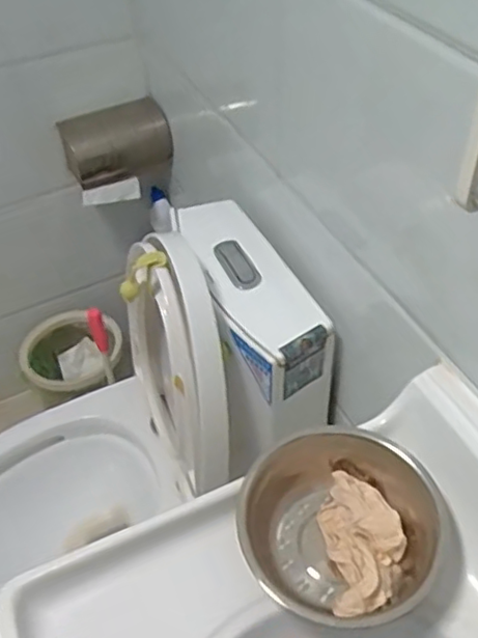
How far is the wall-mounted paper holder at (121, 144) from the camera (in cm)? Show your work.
Opposite edges: (67, 166), (172, 136)
Real size ~ 23.0 cm
Size in pixels = sqrt((172 - 67)**2 + (166 - 136)**2) = 109 px
Focal length ~ 660 px
Depth = focal length * real size / size in pixels = 660 * 23.0 / 109 = 139.3 cm
